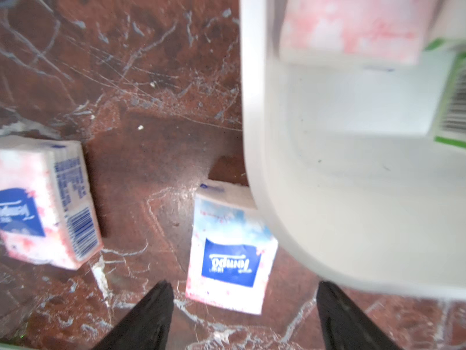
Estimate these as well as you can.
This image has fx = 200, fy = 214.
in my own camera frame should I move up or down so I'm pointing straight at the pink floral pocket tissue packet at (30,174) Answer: up
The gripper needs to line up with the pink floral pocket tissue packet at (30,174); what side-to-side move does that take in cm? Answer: 11.5 centimeters left
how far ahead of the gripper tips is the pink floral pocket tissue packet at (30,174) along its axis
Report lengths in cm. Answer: 3.0 centimeters
